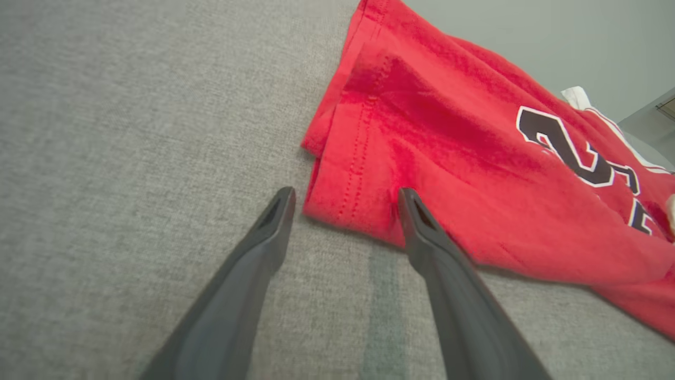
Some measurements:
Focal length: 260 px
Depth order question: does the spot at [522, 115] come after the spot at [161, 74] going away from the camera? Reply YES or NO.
YES.
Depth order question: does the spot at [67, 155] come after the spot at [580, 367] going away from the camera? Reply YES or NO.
NO.
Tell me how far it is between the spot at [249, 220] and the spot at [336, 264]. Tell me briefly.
Measured in 3D, the distance from the spot at [249, 220] to the spot at [336, 264] is 35 millimeters.
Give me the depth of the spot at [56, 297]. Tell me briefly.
Seen from the camera, the spot at [56, 297] lies at a depth of 67 millimeters.
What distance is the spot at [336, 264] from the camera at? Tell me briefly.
Along the camera's viewing axis, the spot at [336, 264] is 95 millimeters out.
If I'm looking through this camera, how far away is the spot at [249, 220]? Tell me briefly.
The estimated depth of the spot at [249, 220] from the camera is 92 millimeters.
